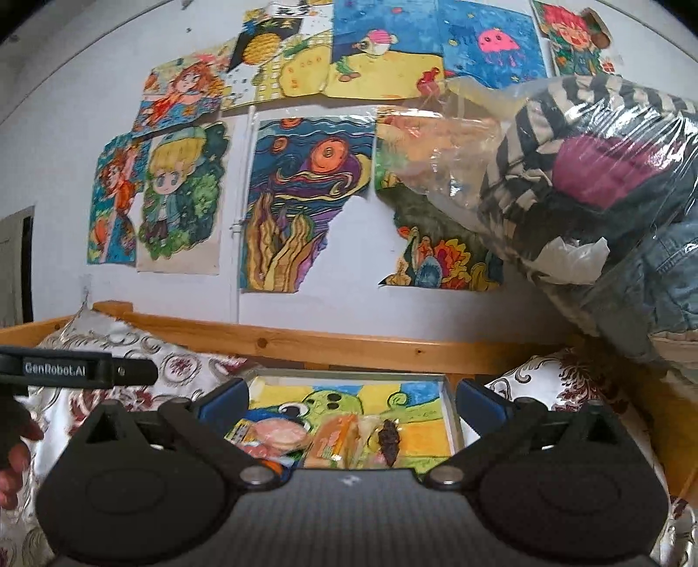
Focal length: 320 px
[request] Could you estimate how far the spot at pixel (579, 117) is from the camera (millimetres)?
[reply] approximately 250 mm
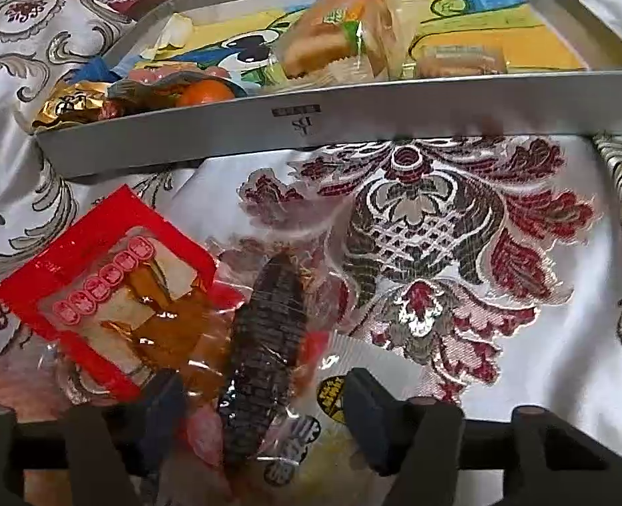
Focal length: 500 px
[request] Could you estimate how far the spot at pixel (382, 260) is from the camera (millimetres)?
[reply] approximately 193 mm
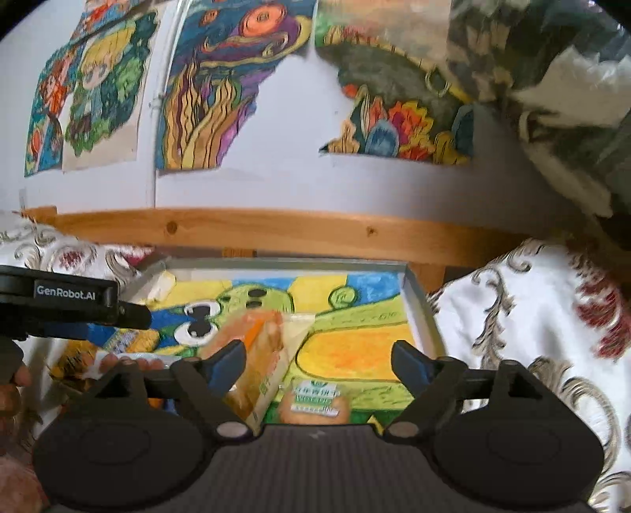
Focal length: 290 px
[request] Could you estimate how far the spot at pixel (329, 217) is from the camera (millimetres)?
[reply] approximately 367 mm
